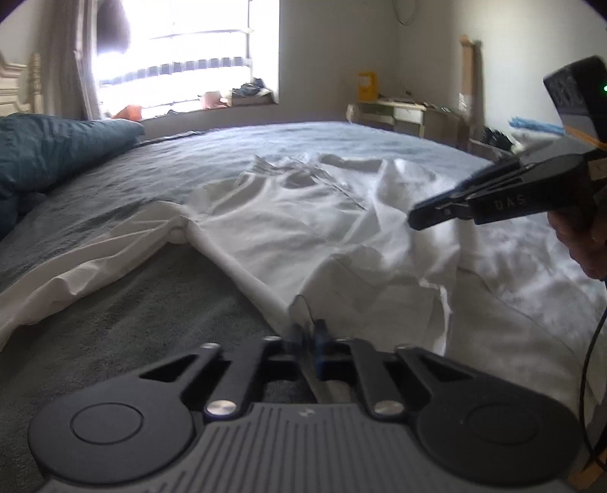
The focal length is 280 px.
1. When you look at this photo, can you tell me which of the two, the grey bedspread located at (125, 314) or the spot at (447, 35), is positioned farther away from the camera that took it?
the spot at (447, 35)
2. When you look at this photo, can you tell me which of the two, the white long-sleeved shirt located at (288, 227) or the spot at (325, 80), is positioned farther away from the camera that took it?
the spot at (325, 80)
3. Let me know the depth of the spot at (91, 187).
57 centimetres
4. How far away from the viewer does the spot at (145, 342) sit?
17 centimetres
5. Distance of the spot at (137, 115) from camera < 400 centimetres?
yes
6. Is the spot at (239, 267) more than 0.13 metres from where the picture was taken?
yes
